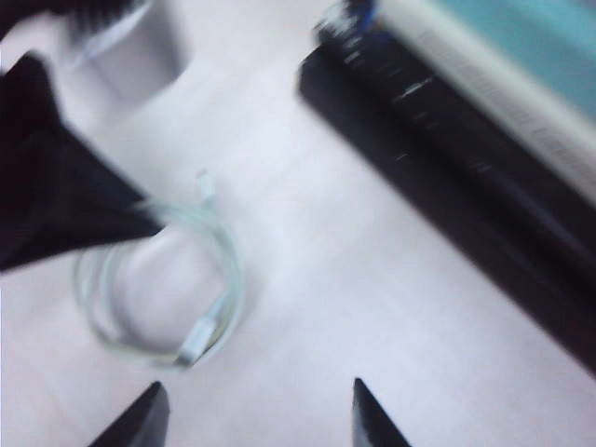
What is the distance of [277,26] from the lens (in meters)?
0.258

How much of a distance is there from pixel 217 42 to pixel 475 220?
0.181 metres

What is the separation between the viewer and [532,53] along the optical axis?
0.154 metres

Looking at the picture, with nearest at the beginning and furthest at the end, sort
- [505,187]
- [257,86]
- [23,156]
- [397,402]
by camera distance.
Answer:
[23,156], [505,187], [397,402], [257,86]

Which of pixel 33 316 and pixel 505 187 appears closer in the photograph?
pixel 505 187

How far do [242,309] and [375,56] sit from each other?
13.8 centimetres

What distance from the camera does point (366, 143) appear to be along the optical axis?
217 mm

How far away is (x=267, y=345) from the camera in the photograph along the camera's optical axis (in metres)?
0.211

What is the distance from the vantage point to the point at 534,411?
198mm

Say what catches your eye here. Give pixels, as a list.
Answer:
- cable (159,298)

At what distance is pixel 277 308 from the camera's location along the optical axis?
215 mm

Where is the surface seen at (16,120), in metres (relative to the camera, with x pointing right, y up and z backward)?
(-0.099, 0.035, -0.146)

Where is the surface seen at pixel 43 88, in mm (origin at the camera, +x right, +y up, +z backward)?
(-91, 47, -149)

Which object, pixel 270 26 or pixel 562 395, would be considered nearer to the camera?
pixel 562 395

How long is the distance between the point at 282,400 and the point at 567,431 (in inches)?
5.22

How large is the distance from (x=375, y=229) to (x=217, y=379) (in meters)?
0.110

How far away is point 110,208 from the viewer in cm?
17.2

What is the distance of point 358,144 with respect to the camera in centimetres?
22.4
